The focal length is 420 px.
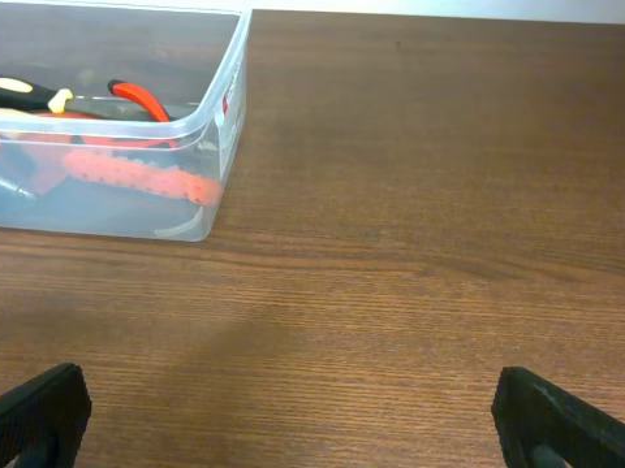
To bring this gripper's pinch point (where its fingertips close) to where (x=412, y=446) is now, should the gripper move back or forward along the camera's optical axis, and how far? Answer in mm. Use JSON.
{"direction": "forward", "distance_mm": 110}

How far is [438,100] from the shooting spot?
0.415 meters

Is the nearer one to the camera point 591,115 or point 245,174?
point 245,174

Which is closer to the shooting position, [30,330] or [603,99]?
[30,330]

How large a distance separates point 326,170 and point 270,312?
0.135 metres

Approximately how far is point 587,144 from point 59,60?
0.470m

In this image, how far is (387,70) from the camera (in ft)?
1.478

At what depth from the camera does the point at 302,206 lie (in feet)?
1.012

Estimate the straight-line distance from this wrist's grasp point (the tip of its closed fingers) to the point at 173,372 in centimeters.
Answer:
14.8

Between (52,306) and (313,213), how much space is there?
0.176 m

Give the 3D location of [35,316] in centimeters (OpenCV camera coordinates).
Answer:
(-16.1, 4.8, 23.5)

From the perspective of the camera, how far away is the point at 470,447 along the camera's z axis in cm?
20.6

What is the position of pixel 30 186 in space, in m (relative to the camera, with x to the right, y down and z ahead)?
(-0.165, -0.028, 0.237)

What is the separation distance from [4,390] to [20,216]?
0.374 ft

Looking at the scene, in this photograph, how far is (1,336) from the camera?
22.6 centimetres

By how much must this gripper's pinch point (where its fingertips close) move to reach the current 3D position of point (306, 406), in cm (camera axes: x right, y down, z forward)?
(0.2, 5.3, 11.9)

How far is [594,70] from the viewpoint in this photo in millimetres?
475

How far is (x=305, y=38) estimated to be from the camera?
1.622ft

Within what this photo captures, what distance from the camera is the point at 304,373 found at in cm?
22.5

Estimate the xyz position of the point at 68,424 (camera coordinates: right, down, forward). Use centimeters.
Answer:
(-5.1, 4.0, 8.5)

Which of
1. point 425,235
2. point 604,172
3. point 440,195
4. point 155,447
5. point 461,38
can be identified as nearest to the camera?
point 155,447

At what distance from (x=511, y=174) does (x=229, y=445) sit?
0.945ft

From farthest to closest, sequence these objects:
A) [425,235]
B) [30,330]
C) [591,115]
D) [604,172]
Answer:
[591,115] > [604,172] > [425,235] > [30,330]

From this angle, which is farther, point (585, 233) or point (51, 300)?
point (585, 233)

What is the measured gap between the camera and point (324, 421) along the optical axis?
0.687 ft

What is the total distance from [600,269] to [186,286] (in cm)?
26.9

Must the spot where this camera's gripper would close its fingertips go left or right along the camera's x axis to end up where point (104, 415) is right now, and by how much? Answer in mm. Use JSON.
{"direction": "left", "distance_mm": 98}
